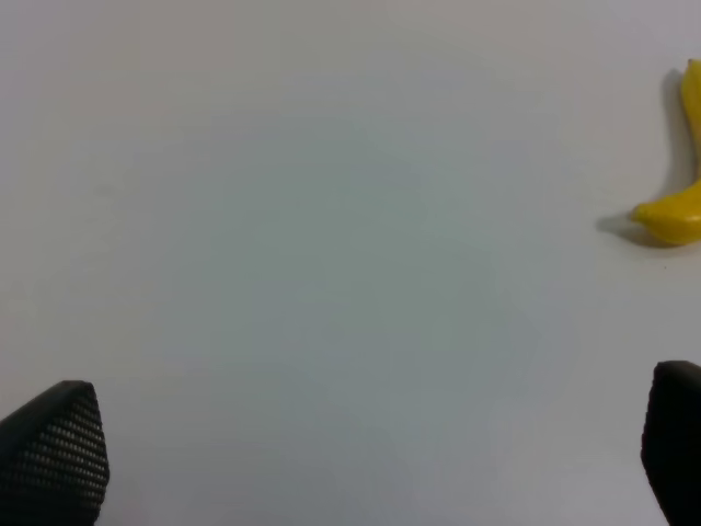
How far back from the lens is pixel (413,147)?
Roughly 18.8 inches.

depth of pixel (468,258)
It's 16.9 inches away.

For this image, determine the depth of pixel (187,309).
Pixel (187,309) sits about 15.7 inches away.

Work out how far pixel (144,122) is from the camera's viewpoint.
18.7 inches or so.

